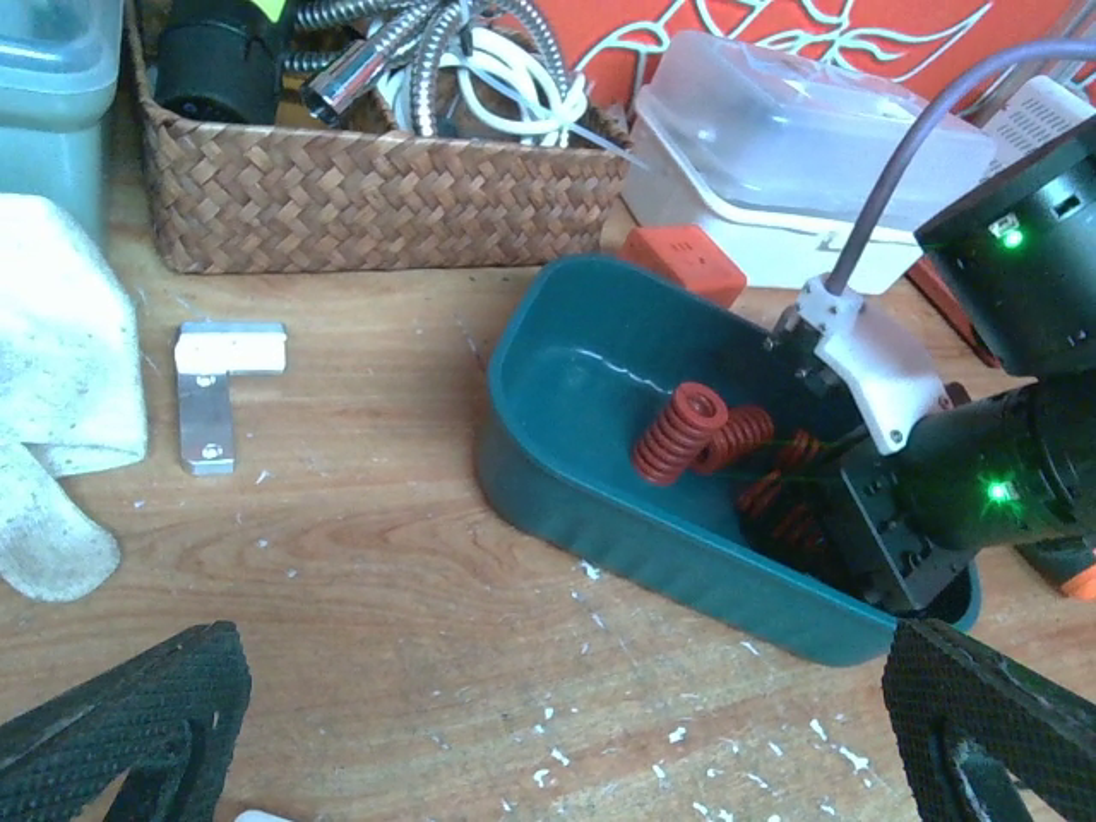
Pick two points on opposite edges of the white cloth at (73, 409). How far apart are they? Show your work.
Physical size ~ 14.5 cm
Opposite edges: (73, 221), (73, 600)
Apparent size = 600 - 221 = 379 px
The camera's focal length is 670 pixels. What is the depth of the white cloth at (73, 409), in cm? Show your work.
Distance = focal length * physical size / apparent size = 670 * 14.5 / 379 = 25.6 cm
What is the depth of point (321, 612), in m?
0.256
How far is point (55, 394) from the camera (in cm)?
24.2
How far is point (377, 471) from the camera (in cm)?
30.6
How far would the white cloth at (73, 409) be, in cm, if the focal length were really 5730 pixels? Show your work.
Distance = focal length * physical size / apparent size = 5730 * 14.5 / 379 = 219.2 cm
